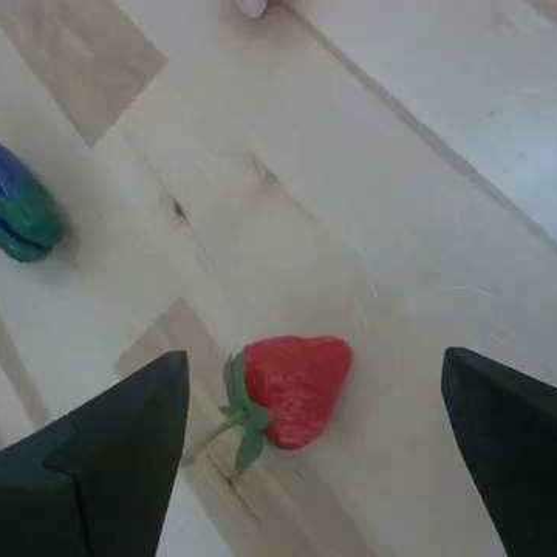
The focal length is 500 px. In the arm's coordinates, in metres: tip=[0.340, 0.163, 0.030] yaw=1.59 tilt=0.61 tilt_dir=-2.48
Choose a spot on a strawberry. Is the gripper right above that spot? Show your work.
Strawberry: pixel (287, 373)
Spot straight below the gripper: (361, 359)
Offset right in the picture ≈ -0.014 m
Offset up in the picture ≈ -0.003 m
Picture right, in the arm's axes = (cos(yaw), sin(yaw)) = (cos(1.59), sin(1.59)) = (-0.019, 1.000)
Picture up, in the arm's axes = (-sin(yaw), cos(yaw)) = (-1.000, -0.019)
Move = offset right * picture right + offset up * picture up = -0.014 * (-0.019, 1.000) + (-0.003) * (-1.000, -0.019) = (0.003, -0.014) m
Goal = tip + move = (0.340, 0.163) + (0.003, -0.014) = (0.343, 0.149) m
Length of the move = sqrt(0.003^2 + (-0.014)^2) = 0.014 m
Lined up (within 0.02 m)? 0.014 < 0.02, so yes
